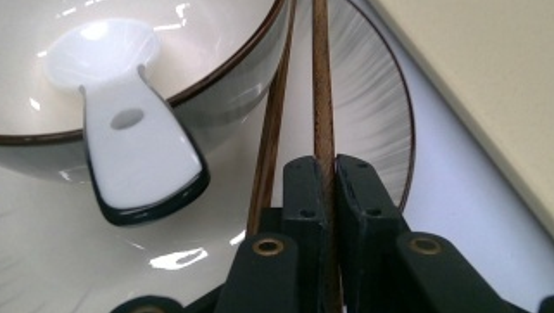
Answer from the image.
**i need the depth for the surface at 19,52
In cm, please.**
13.8 cm

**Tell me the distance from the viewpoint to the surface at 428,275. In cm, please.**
6.1 cm

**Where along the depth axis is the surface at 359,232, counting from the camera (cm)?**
7.5 cm

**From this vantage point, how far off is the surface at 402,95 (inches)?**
5.4 in

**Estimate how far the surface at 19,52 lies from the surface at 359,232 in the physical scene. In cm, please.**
13.7 cm

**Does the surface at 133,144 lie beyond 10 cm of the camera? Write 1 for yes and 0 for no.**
0

